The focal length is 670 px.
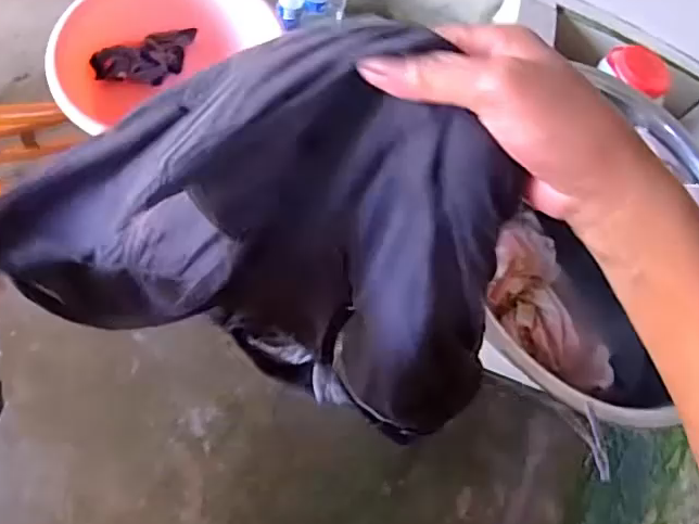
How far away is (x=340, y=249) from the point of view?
44.4 centimetres

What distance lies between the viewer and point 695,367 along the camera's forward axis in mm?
276

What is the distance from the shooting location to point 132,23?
3.795ft

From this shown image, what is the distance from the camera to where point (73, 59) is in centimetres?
109.4

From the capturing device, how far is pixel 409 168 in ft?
0.98

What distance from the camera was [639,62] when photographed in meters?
1.46

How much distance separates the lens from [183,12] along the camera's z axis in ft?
3.91

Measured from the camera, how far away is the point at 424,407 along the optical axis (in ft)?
1.63

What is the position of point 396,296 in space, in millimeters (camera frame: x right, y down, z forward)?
(25, 19, 367)

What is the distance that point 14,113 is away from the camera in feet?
3.98
